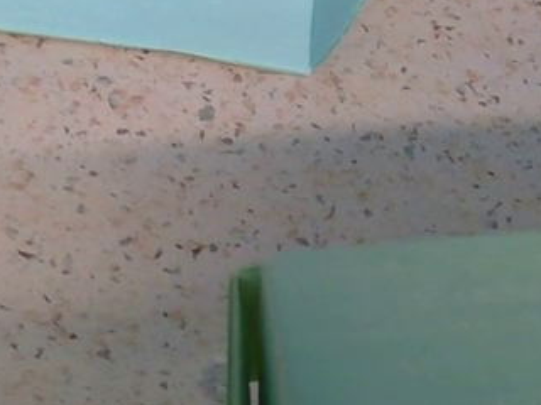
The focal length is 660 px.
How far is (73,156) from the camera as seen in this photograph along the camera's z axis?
0.542 feet

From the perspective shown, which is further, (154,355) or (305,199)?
(305,199)

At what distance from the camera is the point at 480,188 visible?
0.577 feet

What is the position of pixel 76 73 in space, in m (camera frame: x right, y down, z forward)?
(-0.051, -0.034, 0.177)

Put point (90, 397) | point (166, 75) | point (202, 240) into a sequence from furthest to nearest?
point (166, 75)
point (202, 240)
point (90, 397)

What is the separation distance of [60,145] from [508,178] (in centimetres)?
11.7

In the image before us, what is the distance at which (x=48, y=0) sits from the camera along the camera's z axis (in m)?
0.18

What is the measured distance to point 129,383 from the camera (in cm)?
14.0

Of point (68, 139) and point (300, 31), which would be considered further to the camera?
point (300, 31)

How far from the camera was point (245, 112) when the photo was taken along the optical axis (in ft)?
0.58

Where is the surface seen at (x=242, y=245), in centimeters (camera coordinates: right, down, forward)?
(-0.7, 1.1, 15.9)

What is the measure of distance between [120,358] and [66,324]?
0.57 inches

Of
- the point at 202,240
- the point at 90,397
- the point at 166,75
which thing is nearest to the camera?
the point at 90,397

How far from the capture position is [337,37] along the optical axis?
17.8 cm

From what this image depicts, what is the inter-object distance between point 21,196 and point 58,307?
3.0 cm

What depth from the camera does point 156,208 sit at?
0.16 m

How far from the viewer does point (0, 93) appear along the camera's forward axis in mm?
171

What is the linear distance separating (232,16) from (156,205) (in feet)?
0.20

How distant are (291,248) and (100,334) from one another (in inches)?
1.95

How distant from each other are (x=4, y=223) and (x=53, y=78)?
0.141 ft

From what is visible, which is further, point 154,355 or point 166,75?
point 166,75

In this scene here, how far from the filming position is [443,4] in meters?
0.20

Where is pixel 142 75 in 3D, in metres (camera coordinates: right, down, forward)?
(-0.034, -0.034, 0.180)
